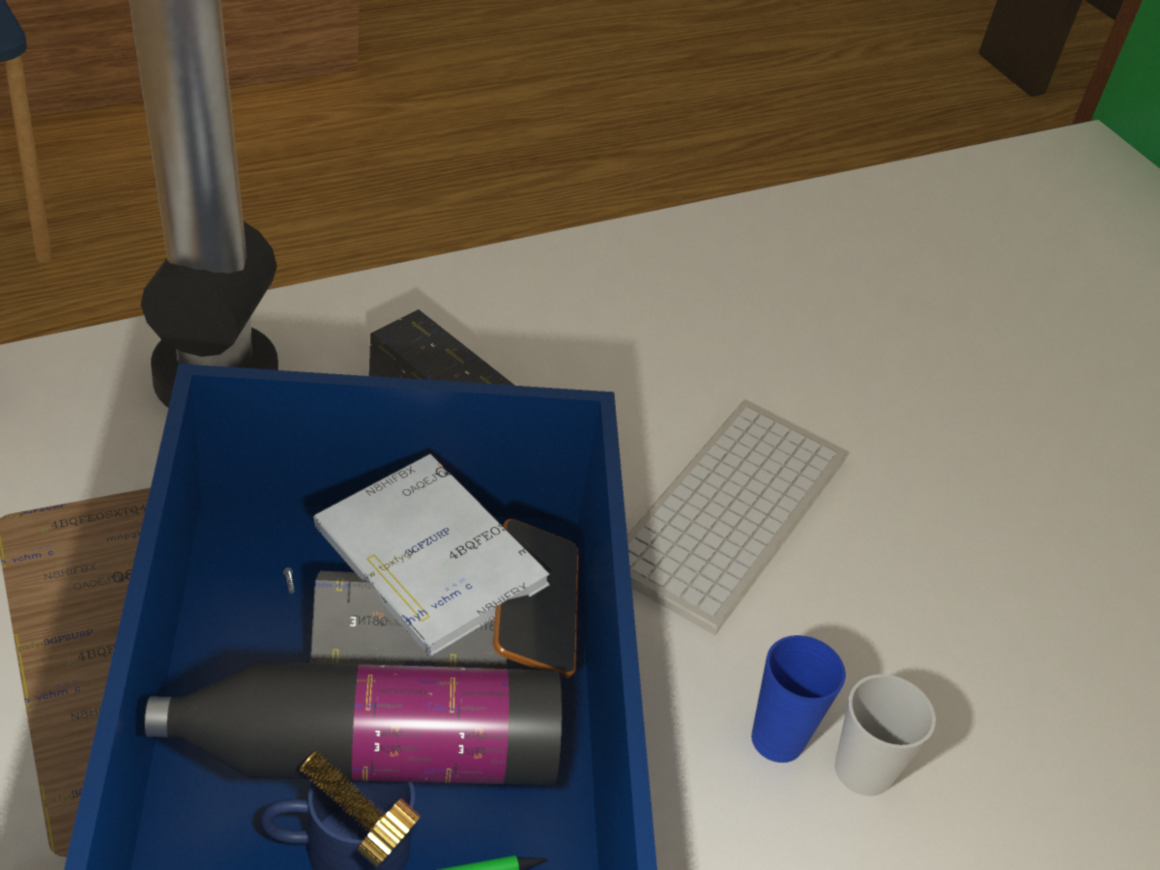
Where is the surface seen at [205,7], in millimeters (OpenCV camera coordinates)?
(-317, -362, 1239)

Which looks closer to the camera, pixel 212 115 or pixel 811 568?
pixel 212 115

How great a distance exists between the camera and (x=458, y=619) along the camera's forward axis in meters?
1.218

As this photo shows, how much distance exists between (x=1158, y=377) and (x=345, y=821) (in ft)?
3.711

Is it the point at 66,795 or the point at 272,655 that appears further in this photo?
the point at 272,655

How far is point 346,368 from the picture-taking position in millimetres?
1601

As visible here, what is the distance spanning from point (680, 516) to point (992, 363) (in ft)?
1.657

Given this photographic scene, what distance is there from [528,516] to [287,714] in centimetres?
44.0

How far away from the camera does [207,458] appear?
4.574ft

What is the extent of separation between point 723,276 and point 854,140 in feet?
5.816

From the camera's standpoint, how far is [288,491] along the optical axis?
1.431 meters

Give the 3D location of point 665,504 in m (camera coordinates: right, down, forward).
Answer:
(0.087, 0.071, 1.493)

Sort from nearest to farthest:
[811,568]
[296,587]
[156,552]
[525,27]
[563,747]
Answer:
[156,552]
[563,747]
[296,587]
[811,568]
[525,27]

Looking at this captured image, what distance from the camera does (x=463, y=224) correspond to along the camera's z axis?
3.013m

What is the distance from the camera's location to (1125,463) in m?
1.655

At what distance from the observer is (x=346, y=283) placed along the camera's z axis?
1705mm

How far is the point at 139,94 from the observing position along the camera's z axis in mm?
3162
